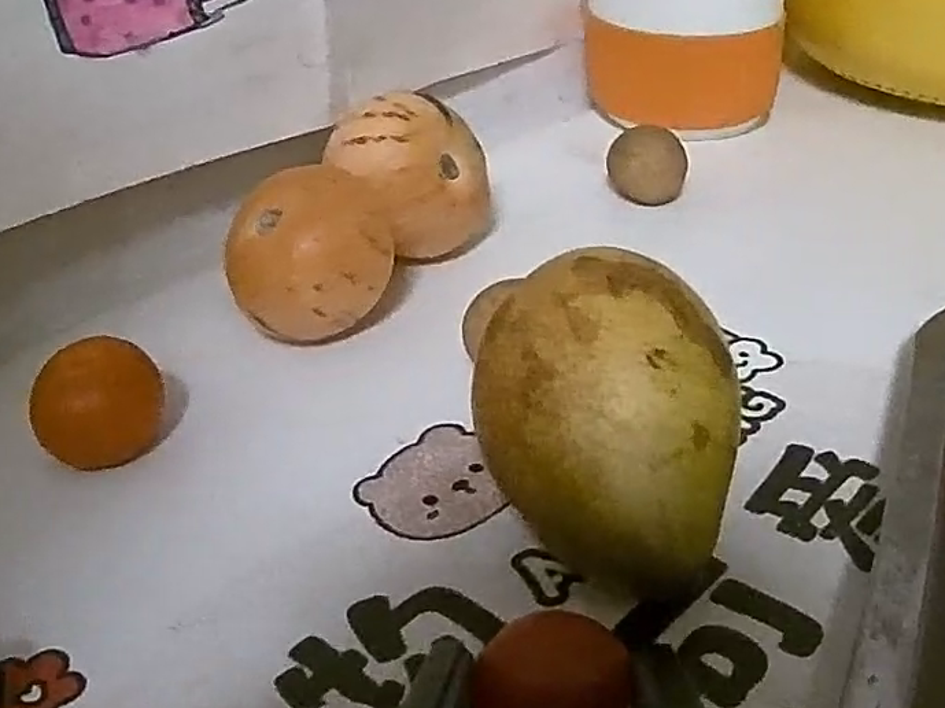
The breadth of the yellow-brown pear at <605, 386> is about 0.051 meters.
Depth-wise, of the yellow bowl and the yellow-brown pear at <605, 386>, the nearer is the yellow-brown pear.
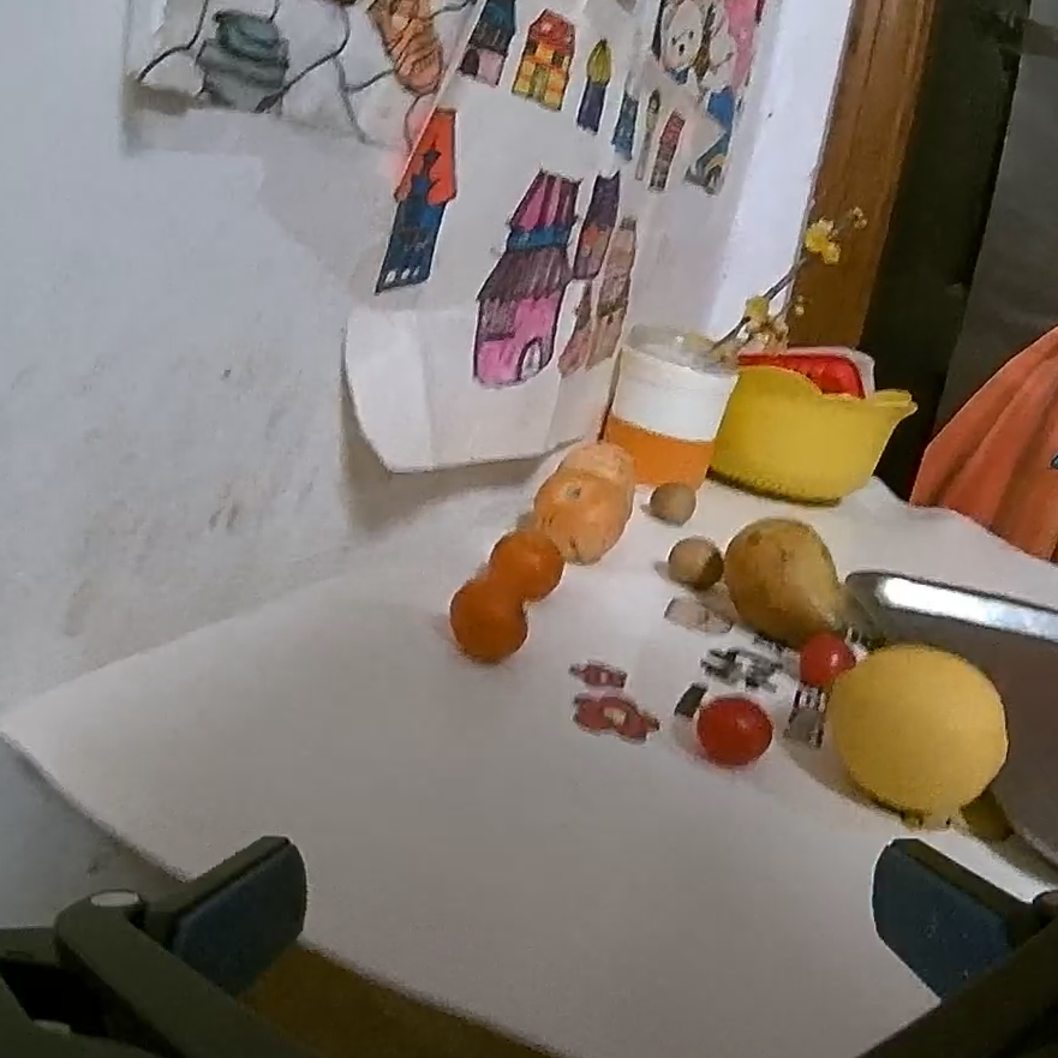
The breadth of the orange-and-white cup is about 0.077 meters.
Depth-wise, of the big yellow lemon at <918, 727> and the orange-and-white cup, the nearer is the big yellow lemon.
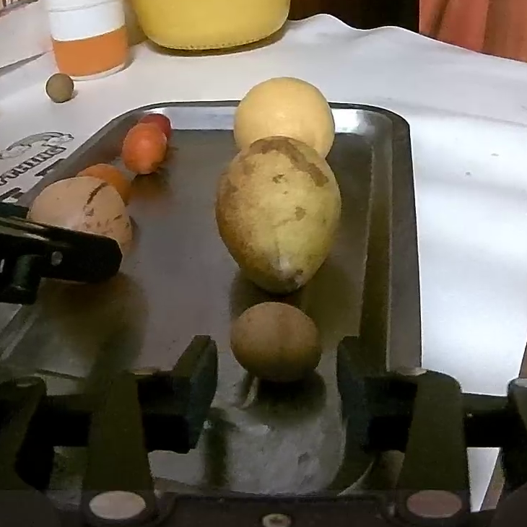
The breadth of the small olive-green round fruit at <272, 336> is about 0.028 meters.
Depth-wise, of the tray and the yellow bowl, the nearer is the tray.
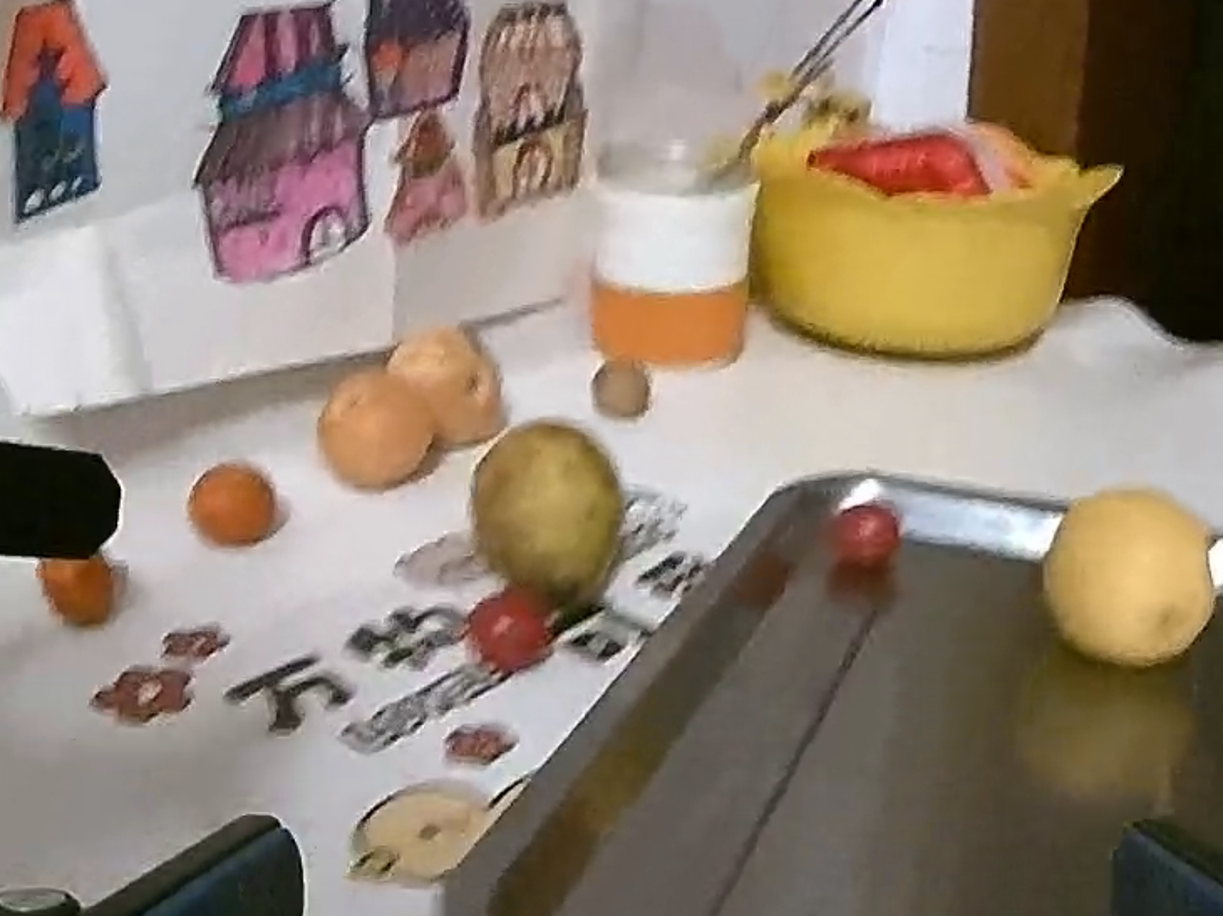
The breadth of the orange-white cup is about 0.077 meters.
Depth-wise, of the orange-white cup and the yellow round fruit at <1124, 561>, the nearer is the yellow round fruit.
